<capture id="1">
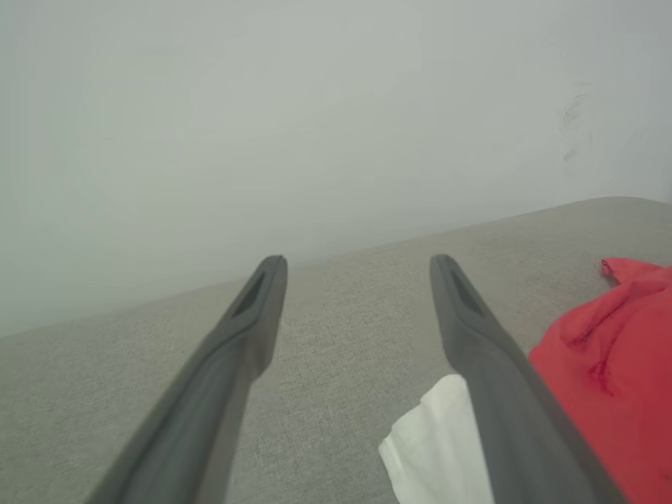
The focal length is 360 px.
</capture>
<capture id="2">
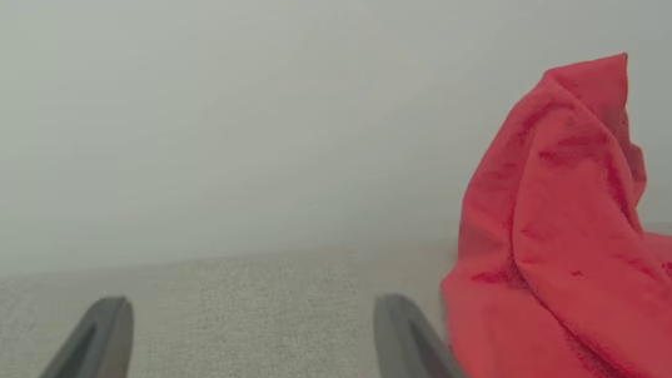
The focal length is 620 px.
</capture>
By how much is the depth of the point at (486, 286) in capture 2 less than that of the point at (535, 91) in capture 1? 11.9 inches
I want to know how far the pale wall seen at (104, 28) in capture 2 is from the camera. about 20.2 inches
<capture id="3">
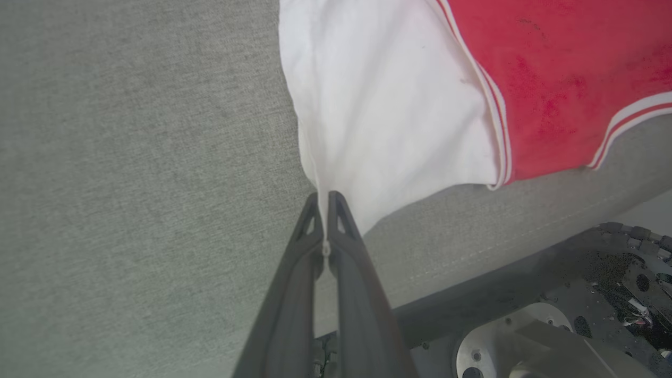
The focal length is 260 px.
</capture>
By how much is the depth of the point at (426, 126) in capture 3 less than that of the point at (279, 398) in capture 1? 4.9 inches
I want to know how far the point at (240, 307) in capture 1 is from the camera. about 3.4 inches
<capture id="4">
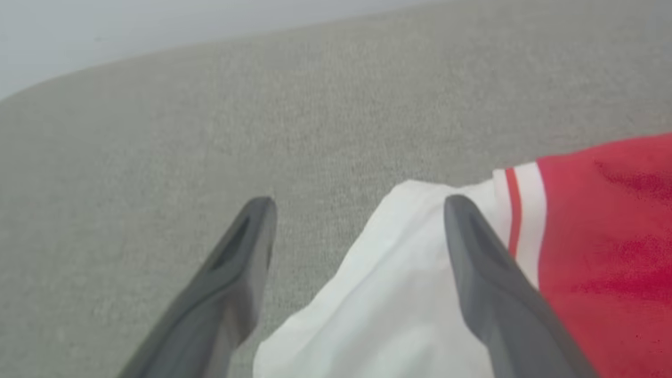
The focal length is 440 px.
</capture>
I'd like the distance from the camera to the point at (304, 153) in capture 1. about 22.6 inches
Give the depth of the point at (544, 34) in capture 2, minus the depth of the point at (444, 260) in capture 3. 17.3 inches
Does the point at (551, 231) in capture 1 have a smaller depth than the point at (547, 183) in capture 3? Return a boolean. false
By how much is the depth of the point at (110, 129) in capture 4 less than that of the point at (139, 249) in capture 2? 11.2 inches
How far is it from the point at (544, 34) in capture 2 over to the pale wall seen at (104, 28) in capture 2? about 15.4 inches
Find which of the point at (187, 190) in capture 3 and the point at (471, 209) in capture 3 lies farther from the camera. the point at (471, 209) in capture 3
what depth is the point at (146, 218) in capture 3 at about 5.1 inches
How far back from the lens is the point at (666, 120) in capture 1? about 30.5 inches
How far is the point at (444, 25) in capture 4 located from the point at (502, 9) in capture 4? about 1.9 inches
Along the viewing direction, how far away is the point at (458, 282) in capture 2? about 13.8 inches
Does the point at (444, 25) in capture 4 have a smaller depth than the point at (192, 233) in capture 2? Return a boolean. true
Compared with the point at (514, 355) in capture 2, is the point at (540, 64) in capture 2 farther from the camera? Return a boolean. true
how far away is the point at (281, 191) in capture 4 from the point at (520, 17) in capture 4 about 8.7 inches
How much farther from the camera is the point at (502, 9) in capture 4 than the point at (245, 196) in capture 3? 7.2 inches
